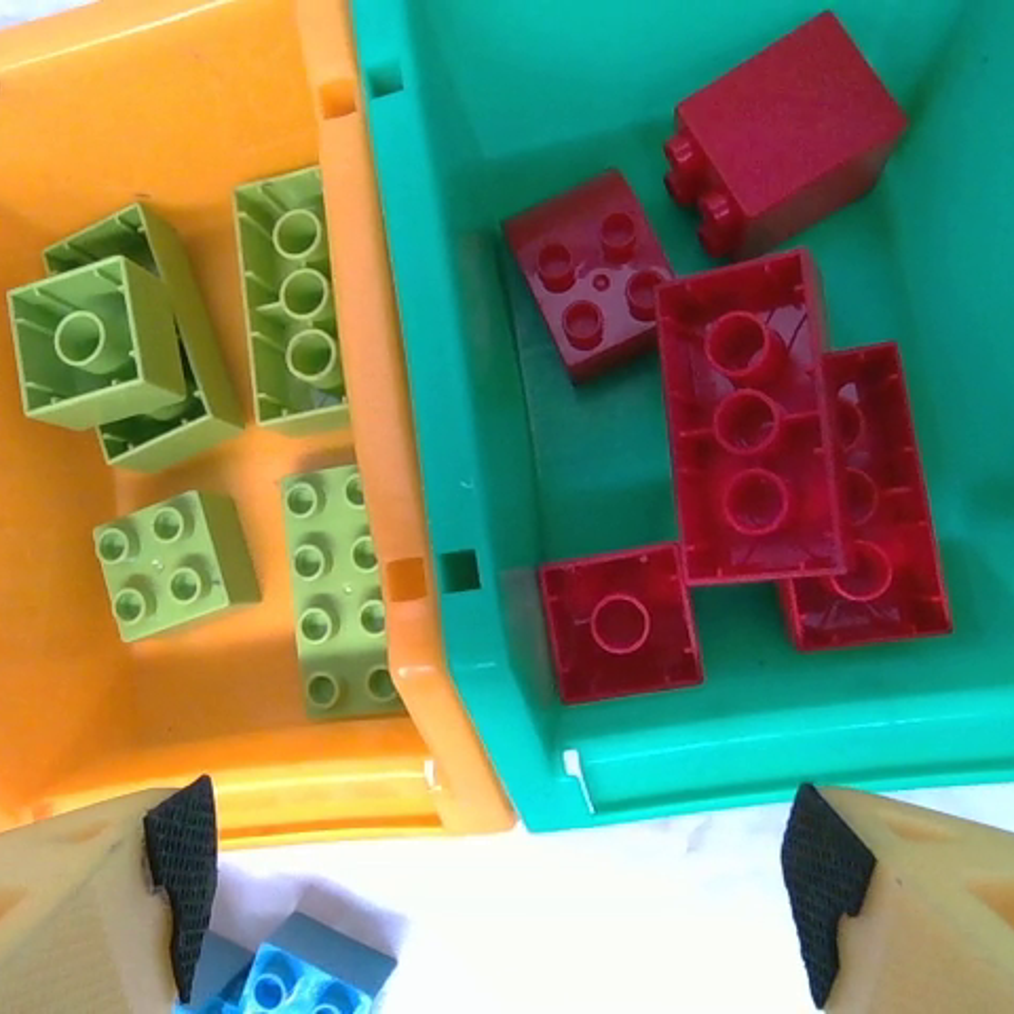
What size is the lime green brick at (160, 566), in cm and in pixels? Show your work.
Actual size: about 3.6 cm
Edge pixels: (106, 584), (243, 541)
Size in the image = sqrt((243 - 106)^2 + (584 - 541)^2) = 144 px
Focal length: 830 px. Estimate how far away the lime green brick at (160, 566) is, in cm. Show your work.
Depth = focal length * actual size / size in the image = 830 * 3.6 / 144 = 20.8 cm
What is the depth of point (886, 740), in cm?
15.8
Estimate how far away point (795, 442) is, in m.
0.165
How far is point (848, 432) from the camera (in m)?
0.182
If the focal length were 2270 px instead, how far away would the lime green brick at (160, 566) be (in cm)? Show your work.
Depth = focal length * actual size / size in the image = 2270 * 3.6 / 144 = 56.8 cm
